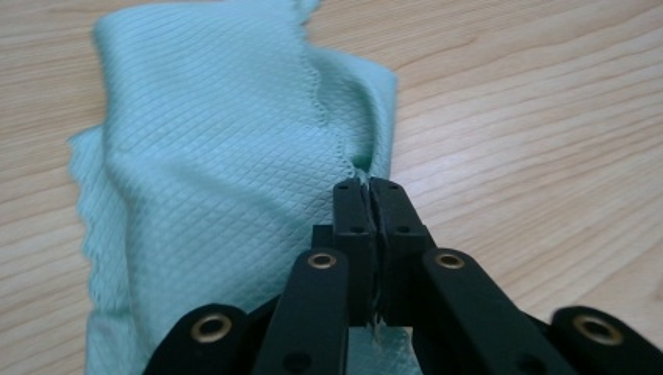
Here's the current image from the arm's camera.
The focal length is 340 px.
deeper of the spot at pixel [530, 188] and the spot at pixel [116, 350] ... the spot at pixel [530, 188]
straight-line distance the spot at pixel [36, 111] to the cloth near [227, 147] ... 90 mm
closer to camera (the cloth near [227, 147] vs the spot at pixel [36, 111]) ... the cloth near [227, 147]
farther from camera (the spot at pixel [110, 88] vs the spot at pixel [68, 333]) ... the spot at pixel [110, 88]
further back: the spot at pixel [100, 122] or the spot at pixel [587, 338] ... the spot at pixel [100, 122]
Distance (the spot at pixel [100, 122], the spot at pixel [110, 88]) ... 14 mm
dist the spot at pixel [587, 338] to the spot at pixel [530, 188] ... 87 mm
